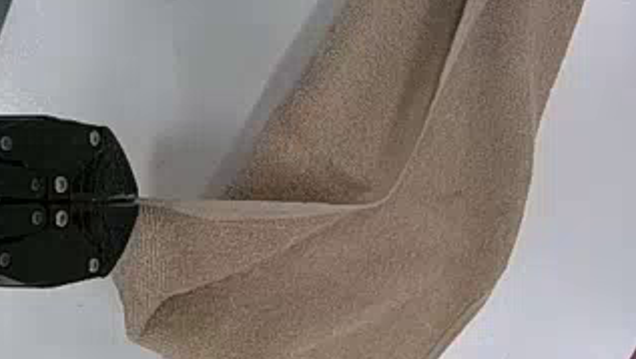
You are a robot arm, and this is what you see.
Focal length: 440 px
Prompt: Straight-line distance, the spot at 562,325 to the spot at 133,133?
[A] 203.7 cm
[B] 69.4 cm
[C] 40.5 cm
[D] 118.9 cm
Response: [C]

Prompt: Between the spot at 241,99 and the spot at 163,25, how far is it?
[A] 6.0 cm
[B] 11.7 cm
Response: [A]

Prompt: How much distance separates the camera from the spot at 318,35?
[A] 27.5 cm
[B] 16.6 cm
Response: [A]

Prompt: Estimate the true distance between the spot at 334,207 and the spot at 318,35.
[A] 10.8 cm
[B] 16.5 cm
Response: [A]

